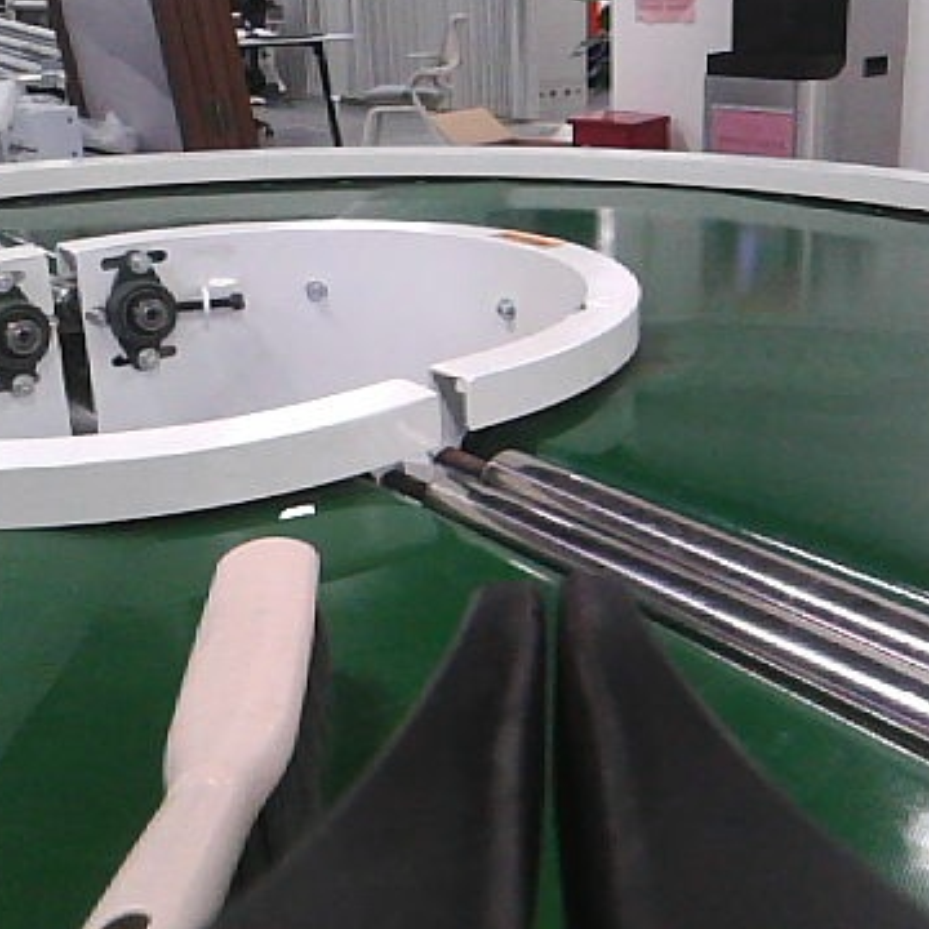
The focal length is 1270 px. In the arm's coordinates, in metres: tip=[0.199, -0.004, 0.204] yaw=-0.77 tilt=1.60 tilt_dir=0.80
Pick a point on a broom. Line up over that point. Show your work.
Broom: at (233, 705)
Going straight down, the gripper lands: below the picture
Offset right in the picture ~ -0.088 m
Offset up in the picture ~ 0.211 m
Picture right, in the arm's axes = (cos(yaw), sin(yaw)) = (cos(-0.77), sin(-0.77)) = (0.718, -0.696)
Picture up, in the arm's axes = (-sin(yaw), cos(yaw)) = (0.696, 0.718)
Move = offset right * picture right + offset up * picture up = -0.088 * (0.718, -0.696) + 0.211 * (0.696, 0.718) = (0.084, 0.213) m
Target = tip + move = (0.199, -0.004) + (0.084, 0.213) = (0.283, 0.209) m
Length of the move = sqrt(0.084**2 + 0.213**2) = 0.229 m
Already lined up (within 0.02 m)? 0.229 >= 0.02, so no
